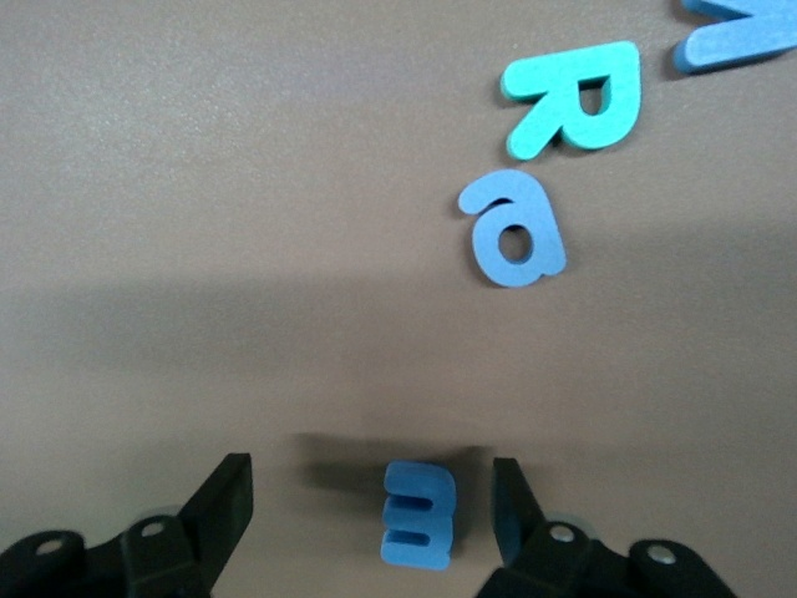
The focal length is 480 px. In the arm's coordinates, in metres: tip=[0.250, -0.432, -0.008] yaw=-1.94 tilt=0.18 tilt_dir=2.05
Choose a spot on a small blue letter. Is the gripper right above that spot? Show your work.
Small blue letter: at (760, 31)
Going straight down, the gripper lands at: (374, 480)
Gap right in the picture ≈ 0.103 m
Gap up in the picture ≈ 0.134 m
Picture right, in the arm's axes = (cos(yaw), sin(yaw)) = (cos(-1.94), sin(-1.94)) = (-0.361, -0.933)
Picture up, in the arm's axes = (-sin(yaw), cos(yaw)) = (0.933, -0.361)
Move = gap right · picture right + gap up · picture up = 0.103 · (-0.361, -0.933) + 0.134 · (0.933, -0.361) = (0.088, -0.144) m
Target = tip + move = (0.250, -0.432) + (0.088, -0.144) = (0.338, -0.576) m
Distance to move = √(0.088² + (-0.144)²) = 0.169 m
Lined up (within 0.02 m)? 0.169 ≥ 0.02, so no
